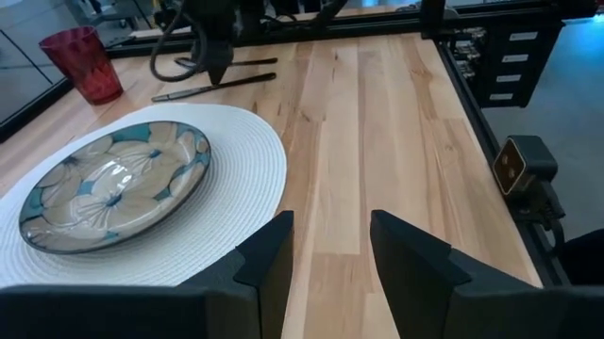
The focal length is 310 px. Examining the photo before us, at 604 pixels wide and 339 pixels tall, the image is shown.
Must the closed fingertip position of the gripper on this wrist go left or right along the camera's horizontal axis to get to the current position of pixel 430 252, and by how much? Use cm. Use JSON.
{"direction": "right", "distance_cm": 2.0}

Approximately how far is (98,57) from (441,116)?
568 mm

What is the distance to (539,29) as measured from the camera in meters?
0.57

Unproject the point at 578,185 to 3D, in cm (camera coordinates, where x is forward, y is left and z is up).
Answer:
(122.4, -111.1, -5.4)

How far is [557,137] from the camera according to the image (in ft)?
4.70

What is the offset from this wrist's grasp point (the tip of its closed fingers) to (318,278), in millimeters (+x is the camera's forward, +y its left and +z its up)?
(155, -2, -73)

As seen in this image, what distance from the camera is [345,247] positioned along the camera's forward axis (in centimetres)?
28.3

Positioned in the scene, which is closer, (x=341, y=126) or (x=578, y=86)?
(x=341, y=126)

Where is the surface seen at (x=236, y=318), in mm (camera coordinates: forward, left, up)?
(46, 10, -22)

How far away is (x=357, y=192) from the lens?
1.078 feet

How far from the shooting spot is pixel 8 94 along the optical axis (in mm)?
2544

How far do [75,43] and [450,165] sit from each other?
59.3cm

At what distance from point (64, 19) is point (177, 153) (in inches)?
173.05

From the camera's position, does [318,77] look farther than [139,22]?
No

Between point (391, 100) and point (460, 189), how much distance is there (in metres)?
0.19

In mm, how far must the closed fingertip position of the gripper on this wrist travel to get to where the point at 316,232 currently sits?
193

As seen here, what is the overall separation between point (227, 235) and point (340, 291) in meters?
0.12

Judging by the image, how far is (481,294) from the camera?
52 millimetres

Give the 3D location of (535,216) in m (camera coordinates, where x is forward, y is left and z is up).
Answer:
(0.268, -0.205, -0.039)

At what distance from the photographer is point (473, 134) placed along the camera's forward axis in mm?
372

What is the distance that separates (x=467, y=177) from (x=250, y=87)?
14.71 inches

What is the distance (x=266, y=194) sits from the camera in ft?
1.12

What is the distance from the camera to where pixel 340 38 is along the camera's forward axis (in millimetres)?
638

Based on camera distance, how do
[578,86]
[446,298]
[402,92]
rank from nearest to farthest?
1. [446,298]
2. [402,92]
3. [578,86]

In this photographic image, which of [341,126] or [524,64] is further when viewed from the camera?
[524,64]

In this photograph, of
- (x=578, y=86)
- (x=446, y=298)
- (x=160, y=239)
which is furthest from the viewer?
(x=578, y=86)

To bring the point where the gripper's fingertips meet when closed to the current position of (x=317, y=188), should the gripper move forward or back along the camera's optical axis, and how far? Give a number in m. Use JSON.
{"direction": "forward", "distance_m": 0.231}
